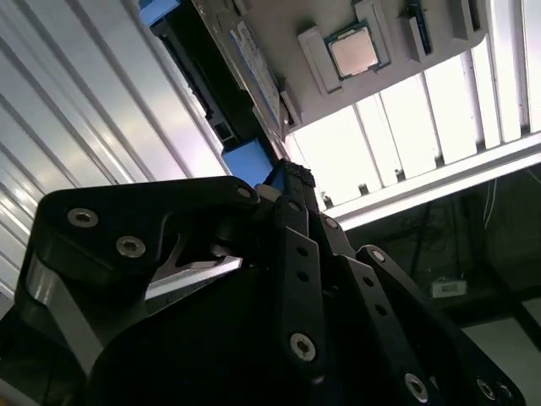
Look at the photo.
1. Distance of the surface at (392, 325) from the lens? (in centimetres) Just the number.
8
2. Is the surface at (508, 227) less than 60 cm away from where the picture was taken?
Nope
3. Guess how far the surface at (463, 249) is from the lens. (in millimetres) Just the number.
1445
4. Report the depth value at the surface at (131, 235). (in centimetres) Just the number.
8
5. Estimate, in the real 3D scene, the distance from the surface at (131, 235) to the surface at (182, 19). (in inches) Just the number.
4
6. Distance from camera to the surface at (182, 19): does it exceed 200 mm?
Nope
